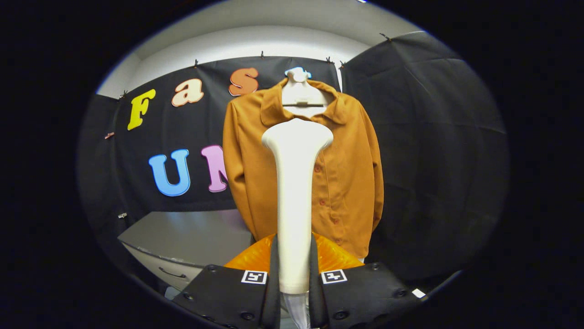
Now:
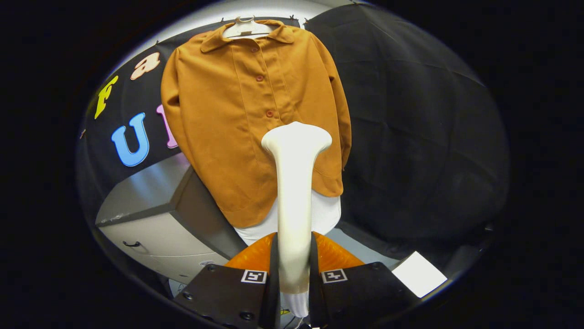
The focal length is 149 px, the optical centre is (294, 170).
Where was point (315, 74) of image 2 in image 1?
[363, 163]
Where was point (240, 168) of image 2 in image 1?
hidden
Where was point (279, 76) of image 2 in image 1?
[333, 168]
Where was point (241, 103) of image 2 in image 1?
hidden
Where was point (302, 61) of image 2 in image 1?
[353, 149]
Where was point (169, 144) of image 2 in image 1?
[211, 188]
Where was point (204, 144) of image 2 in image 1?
[265, 222]
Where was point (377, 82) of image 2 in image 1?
[410, 150]
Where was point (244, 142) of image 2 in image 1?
hidden
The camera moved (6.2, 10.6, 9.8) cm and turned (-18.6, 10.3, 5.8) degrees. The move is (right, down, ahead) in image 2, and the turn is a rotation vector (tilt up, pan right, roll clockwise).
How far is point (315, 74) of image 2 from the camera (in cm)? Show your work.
In image 1: (363, 163)
Lens distortion: too large to triangulate
Depth ≈ 30.2 cm
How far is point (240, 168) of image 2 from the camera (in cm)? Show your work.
In image 1: hidden, so can't triangulate
Depth ≈ 32.3 cm
